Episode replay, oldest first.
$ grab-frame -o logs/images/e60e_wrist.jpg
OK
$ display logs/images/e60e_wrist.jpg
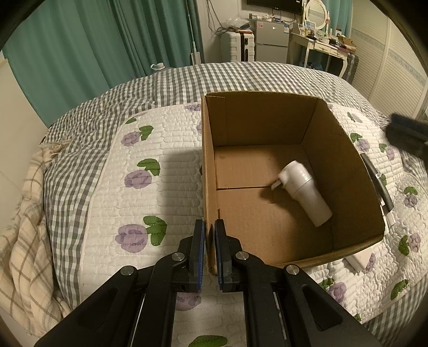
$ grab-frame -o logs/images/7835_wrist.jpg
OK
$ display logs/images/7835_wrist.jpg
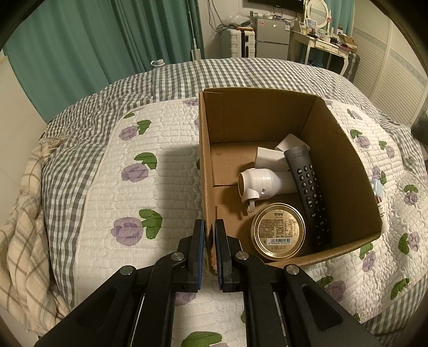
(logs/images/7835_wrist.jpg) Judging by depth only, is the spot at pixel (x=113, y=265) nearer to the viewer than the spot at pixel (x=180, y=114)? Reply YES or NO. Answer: YES
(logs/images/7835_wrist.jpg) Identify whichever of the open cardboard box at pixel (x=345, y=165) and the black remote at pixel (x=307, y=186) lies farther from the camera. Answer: The black remote
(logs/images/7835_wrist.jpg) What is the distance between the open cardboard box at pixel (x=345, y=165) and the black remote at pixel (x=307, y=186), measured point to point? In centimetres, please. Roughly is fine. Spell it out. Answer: Six centimetres
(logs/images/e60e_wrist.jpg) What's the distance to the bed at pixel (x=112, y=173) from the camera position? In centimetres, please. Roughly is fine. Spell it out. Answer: Twenty-five centimetres
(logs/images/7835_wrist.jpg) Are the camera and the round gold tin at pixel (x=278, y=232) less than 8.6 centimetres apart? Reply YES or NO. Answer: NO
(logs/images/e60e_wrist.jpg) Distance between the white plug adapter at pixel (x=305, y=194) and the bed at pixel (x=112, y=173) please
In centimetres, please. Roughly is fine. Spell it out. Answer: Thirty-one centimetres
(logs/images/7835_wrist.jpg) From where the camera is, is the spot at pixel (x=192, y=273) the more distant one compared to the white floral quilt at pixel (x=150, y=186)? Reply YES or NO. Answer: NO
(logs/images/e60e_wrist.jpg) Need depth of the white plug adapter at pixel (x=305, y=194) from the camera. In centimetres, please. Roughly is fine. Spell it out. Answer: Twenty centimetres
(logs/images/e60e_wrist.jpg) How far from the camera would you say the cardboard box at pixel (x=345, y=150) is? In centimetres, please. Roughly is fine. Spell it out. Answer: Fifteen centimetres
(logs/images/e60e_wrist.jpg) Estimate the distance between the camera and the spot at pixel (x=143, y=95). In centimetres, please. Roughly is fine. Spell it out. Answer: Forty-two centimetres
